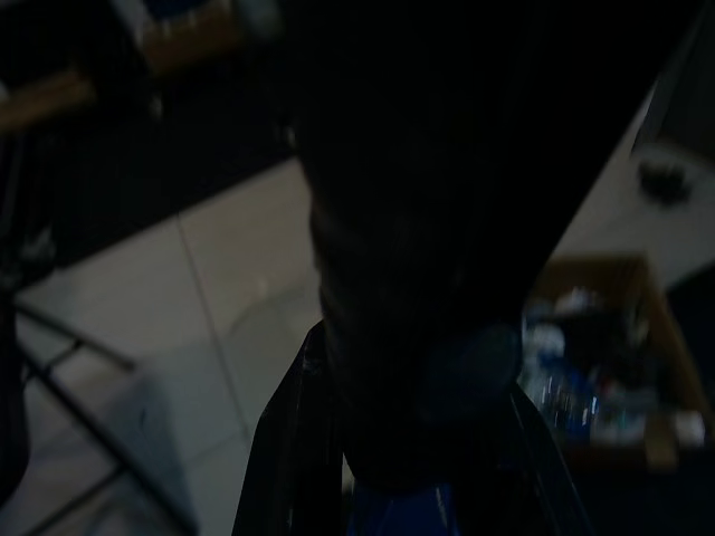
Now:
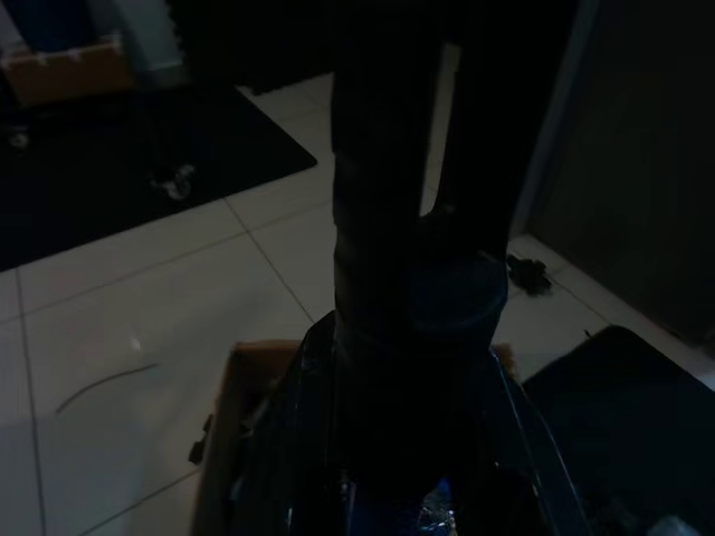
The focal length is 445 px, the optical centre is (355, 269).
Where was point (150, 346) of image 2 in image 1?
[297, 275]
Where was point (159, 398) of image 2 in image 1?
[312, 317]
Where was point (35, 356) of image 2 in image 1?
[206, 288]
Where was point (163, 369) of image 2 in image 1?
[312, 293]
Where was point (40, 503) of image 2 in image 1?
[234, 399]
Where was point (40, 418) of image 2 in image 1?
[220, 336]
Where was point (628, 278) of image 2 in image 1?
out of view
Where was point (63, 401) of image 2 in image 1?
[235, 323]
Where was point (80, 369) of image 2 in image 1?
[244, 296]
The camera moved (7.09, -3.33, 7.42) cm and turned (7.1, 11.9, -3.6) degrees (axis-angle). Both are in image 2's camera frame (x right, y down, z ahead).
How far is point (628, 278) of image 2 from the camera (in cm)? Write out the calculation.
Match in image 1: out of view, so can't triangulate
Depth by eye: about 91.1 cm
